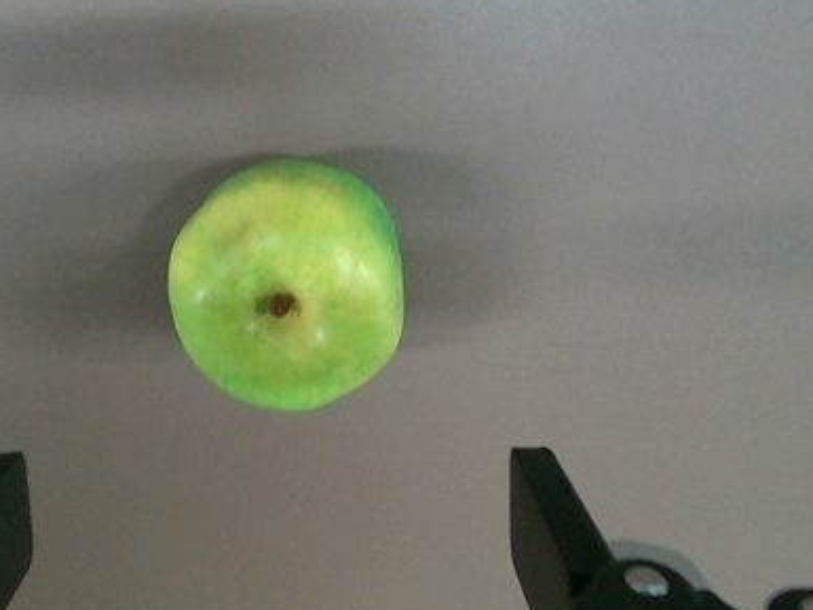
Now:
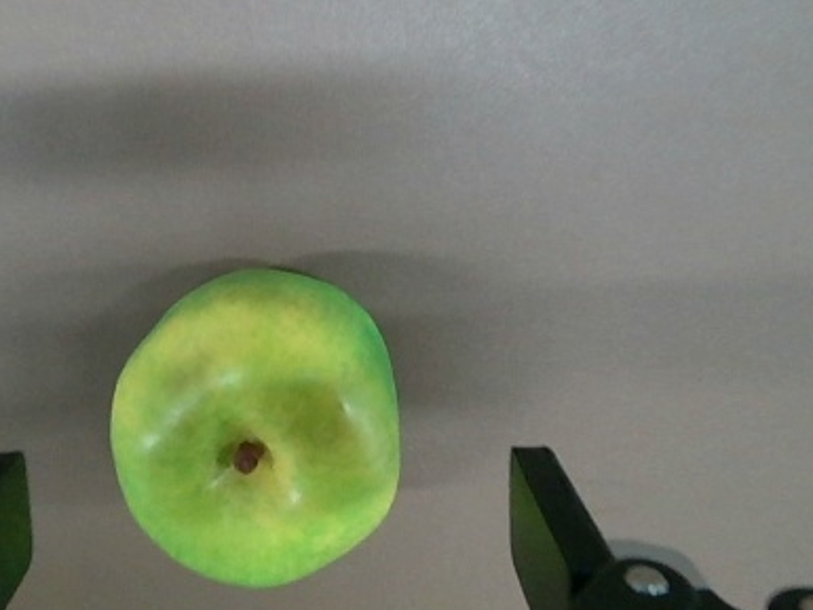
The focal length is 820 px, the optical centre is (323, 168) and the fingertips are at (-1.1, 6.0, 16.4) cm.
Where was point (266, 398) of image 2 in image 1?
[296, 257]
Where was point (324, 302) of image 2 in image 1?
[342, 184]
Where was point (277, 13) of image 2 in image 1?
out of view
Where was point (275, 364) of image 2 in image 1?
[303, 230]
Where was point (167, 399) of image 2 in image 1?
[216, 259]
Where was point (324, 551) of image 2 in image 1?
[342, 381]
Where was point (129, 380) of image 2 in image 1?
[184, 244]
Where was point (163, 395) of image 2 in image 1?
[212, 255]
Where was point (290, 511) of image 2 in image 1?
[315, 348]
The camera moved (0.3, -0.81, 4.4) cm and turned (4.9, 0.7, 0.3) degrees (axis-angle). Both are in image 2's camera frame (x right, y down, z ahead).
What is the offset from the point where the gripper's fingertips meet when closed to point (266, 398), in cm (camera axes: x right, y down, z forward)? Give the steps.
Same point in image 1: (296, 257)
Lens distortion: small
Corrected for the turn = (296, 257) rotated by (-4.9, -0.7, -0.3) degrees = (286, 329)
Disparity in y = 329 - 398 = -69 px
Pixels from centre = 329 - 168 = 161 px
Depth = (focal length * move down - pixels from centre * move ahead) / disparity = (820 * (-0.81) - 161 * 4.4) / (-69) = (-664.2 - 708.4) / (-69) = -1372.6 / (-69) = 19.9 cm
Right of the camera = (x - centre x) * depth / focal length = (266 - 323) * 19.9 / 820 = -1.4 cm
Down from the camera = (y - centre y) * depth / focal length = (398 - 168) * 19.9 / 820 = 5.6 cm
From the fingertips = (right, down, depth) - fingertips = (-1.4, 5.6, 19.9) - (-1.1, 6.0, 16.4) = (-0.3, -0.4, 3.5) cm
Between the fingers? no
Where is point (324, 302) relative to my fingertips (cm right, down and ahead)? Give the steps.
Same point in image 1: (342, 184)
Lens distortion: small
Corrected for the turn = (342, 184) rotated by (-4.9, -0.7, -0.3) degrees = (332, 254)
Disparity in y = 254 - 302 = -48 px
Pixels from centre = 254 - 168 = 86 px
Depth = (focal length * move down - pixels from centre * move ahead) / disparity = (820 * (-0.81) - 86 * 4.4) / (-48) = (-664.2 - 378.4) / (-48) = -1042.6 / (-48) = 21.7 cm
Right of the camera = (x - centre x) * depth / focal length = (324 - 323) * 21.7 / 820 = 0.0 cm
Down from the camera = (y - centre y) * depth / focal length = (302 - 168) * 21.7 / 820 = 3.5 cm
From the fingertips = (right, down, depth) - fingertips = (0.0, 3.5, 21.7) - (-1.1, 6.0, 16.4) = (1.1, -2.5, 5.3) cm
Between the fingers? no
